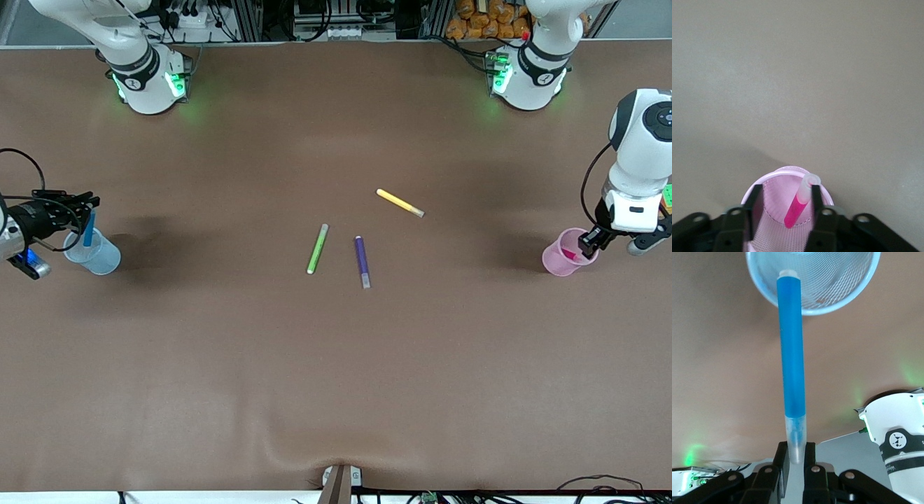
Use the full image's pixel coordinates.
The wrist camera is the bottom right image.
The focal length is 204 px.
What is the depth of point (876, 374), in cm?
44.3
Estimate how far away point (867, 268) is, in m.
0.146
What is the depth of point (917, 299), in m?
0.286
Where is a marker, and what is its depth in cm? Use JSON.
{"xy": [791, 357], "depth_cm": 12.8}
